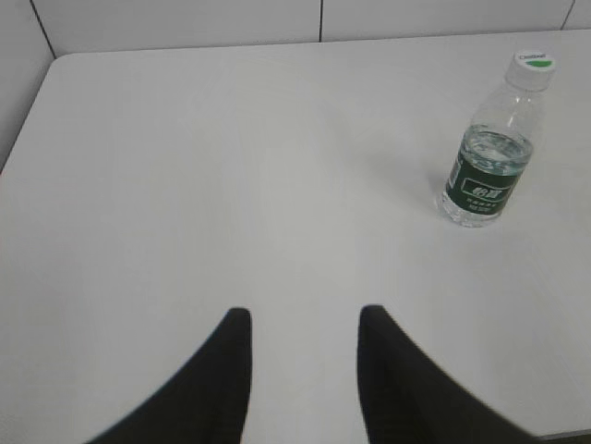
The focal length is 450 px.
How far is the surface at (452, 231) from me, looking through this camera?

17.8 inches

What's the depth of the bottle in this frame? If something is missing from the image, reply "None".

15.7 inches

